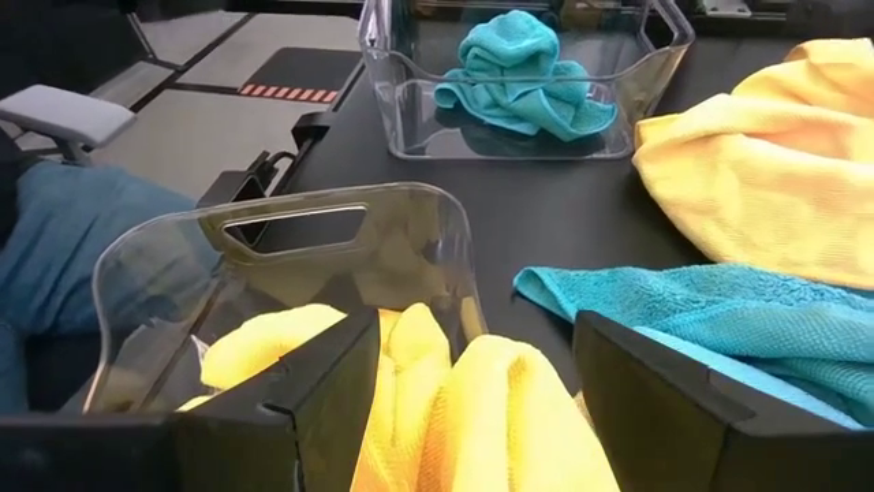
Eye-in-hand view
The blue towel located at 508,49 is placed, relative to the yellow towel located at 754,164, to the left in this shot.
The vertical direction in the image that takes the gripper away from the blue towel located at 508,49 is down.
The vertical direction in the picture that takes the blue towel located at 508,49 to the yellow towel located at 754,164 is down.
